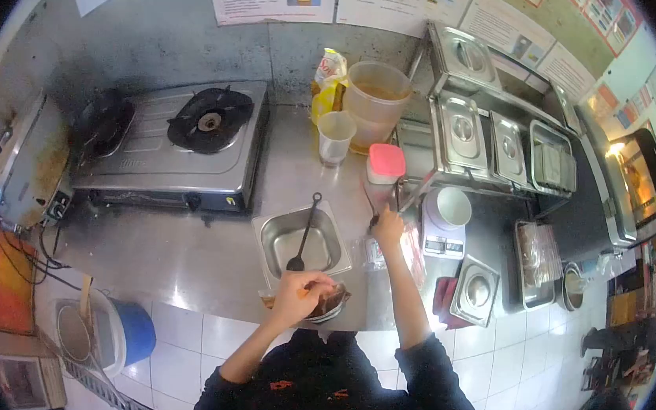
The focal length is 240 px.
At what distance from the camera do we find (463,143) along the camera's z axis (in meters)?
0.451

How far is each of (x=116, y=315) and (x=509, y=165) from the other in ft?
5.236

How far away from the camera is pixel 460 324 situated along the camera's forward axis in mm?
526

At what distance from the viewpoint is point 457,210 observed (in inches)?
22.21

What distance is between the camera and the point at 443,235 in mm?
593

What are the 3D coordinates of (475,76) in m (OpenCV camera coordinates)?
(0.313, -0.275, 0.392)

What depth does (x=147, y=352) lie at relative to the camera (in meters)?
0.982

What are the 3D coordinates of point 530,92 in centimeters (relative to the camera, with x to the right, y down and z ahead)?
(68.2, -38.3, 53.2)

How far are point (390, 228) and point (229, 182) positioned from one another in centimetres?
37.2

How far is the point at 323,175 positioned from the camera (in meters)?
0.742

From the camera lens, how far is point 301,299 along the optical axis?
327 mm

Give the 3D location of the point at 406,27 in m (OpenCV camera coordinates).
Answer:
(0.200, -0.451, 0.470)

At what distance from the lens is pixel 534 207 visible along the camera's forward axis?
616mm

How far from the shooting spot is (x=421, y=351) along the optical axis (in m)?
0.313
